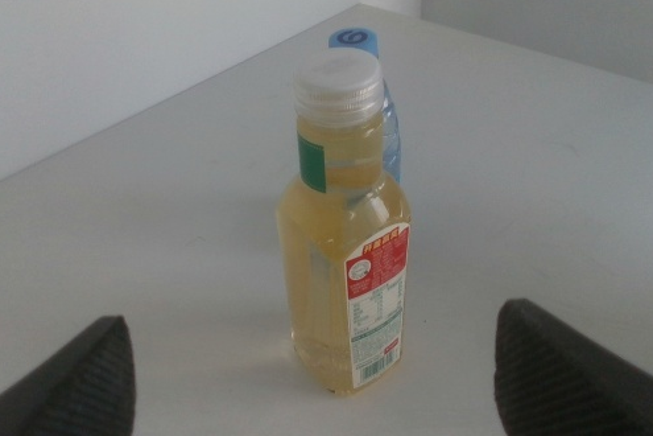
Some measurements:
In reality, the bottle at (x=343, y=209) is 2.6 in wide.
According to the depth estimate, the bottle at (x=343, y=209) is 10.9 in from the camera.
